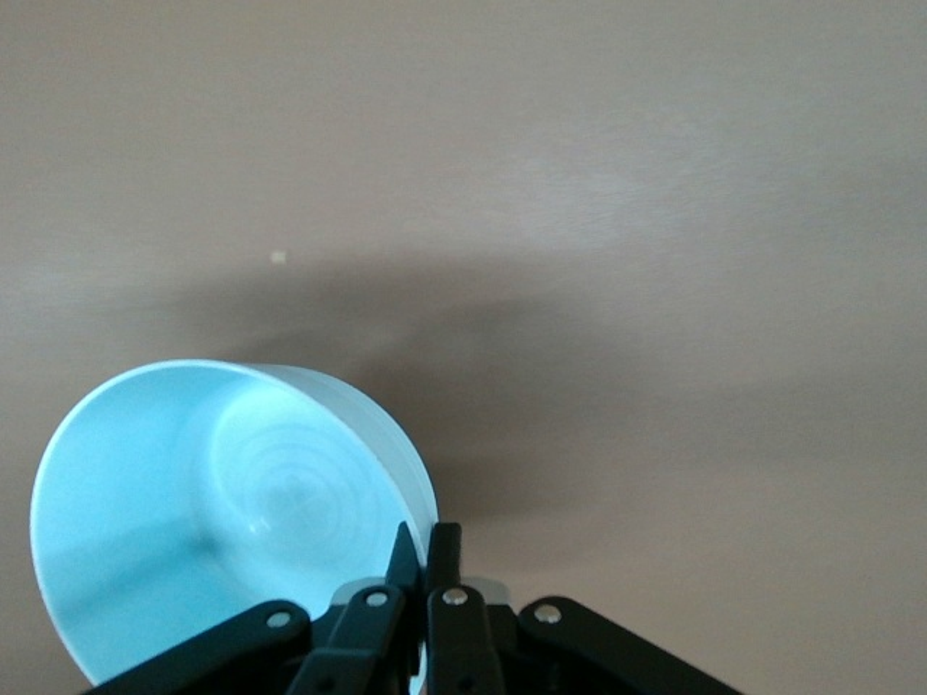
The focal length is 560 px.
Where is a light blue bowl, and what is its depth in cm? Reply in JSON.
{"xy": [204, 491], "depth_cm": 17.9}
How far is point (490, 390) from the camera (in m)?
0.239
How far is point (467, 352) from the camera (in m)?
0.237
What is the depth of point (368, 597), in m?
0.118
